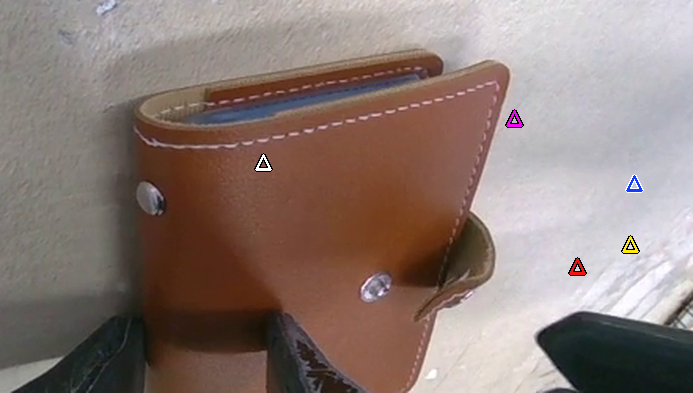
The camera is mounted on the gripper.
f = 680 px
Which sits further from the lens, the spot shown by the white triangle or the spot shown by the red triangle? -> the spot shown by the red triangle
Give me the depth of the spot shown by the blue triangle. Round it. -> 26cm
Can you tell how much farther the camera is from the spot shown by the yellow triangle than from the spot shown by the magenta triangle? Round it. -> 10cm
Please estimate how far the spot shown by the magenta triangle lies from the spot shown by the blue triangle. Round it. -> 9cm
